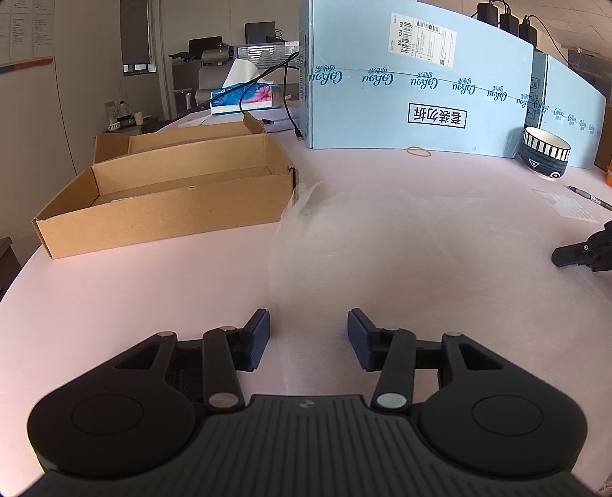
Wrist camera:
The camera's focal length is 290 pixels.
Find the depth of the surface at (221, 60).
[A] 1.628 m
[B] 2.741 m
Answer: B
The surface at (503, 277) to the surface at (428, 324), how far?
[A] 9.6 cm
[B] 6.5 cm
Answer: A
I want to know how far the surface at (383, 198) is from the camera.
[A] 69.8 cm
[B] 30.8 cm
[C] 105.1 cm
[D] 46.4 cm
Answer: B
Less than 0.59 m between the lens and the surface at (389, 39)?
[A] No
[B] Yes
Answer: B
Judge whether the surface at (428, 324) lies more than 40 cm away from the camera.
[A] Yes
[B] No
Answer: B
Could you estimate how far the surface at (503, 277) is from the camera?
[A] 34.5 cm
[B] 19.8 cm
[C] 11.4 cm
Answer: B
